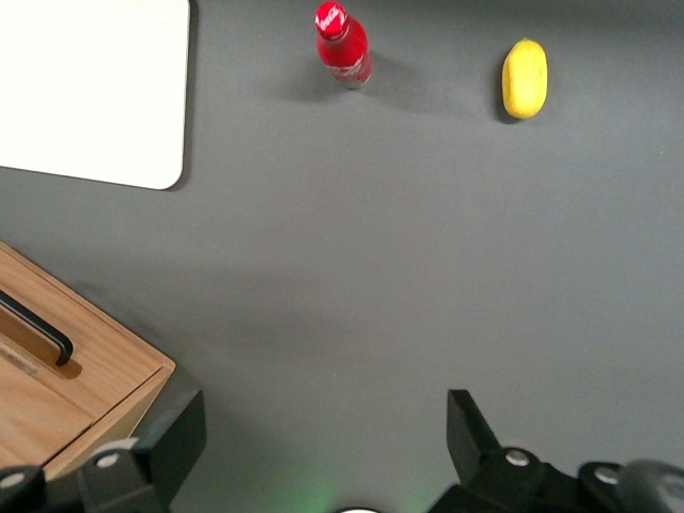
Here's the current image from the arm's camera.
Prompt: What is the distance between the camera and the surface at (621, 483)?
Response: I'd estimate 8.7 centimeters.

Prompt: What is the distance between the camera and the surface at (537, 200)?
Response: I'd estimate 53.3 centimeters.

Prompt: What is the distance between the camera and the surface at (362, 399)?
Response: I'd estimate 61.4 centimeters.

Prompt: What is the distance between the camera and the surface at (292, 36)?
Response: I'd estimate 51.5 centimeters.

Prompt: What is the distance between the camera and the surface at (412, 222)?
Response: I'd estimate 55.2 centimeters.

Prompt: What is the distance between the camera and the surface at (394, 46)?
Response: I'd estimate 50.8 centimeters.

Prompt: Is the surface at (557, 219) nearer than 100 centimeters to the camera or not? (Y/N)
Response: Y

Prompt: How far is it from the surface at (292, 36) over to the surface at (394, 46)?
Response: That's roughly 12.9 centimeters.

